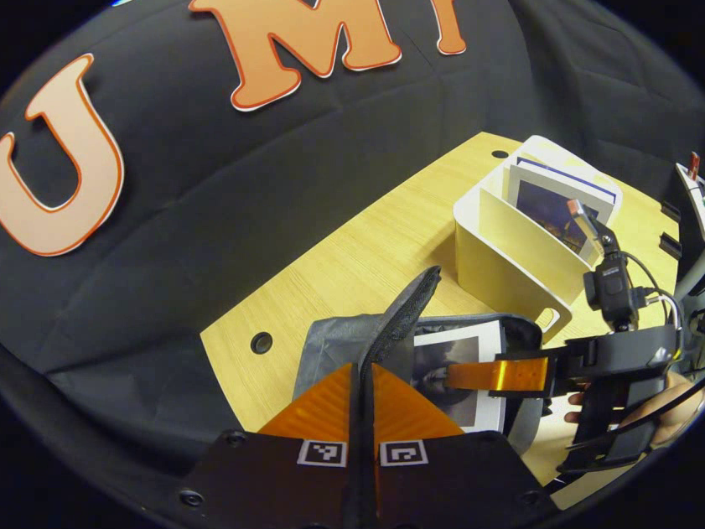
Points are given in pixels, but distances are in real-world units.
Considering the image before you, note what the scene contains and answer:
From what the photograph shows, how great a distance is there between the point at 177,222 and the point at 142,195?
86 mm

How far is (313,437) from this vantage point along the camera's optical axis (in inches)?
2.93

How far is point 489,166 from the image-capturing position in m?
0.701

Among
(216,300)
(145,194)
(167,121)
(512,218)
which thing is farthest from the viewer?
(216,300)

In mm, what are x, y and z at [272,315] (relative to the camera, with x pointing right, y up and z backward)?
(-178, -129, -565)

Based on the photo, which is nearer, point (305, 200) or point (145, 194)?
point (145, 194)

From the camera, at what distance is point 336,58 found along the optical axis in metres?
0.339

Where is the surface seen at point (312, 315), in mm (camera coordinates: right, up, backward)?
(-83, -120, -539)

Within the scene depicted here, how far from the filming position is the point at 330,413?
3.57 inches

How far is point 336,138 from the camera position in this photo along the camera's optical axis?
484 mm

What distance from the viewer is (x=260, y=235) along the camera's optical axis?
0.522 m

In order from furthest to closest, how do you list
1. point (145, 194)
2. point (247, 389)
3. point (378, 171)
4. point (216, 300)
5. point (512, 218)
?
point (378, 171) > point (216, 300) > point (247, 389) > point (512, 218) > point (145, 194)

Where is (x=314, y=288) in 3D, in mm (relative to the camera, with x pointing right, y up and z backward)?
(-83, -61, -582)

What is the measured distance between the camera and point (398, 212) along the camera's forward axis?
668 millimetres

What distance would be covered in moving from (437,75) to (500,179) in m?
0.412

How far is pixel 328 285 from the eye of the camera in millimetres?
579

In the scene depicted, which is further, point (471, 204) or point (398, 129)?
point (398, 129)

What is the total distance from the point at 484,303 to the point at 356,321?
9.49 inches

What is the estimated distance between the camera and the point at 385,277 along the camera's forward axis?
551mm

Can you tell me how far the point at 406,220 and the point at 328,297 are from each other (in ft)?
0.942

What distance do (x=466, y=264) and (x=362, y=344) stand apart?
0.232 meters

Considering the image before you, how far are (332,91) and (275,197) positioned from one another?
0.256 metres
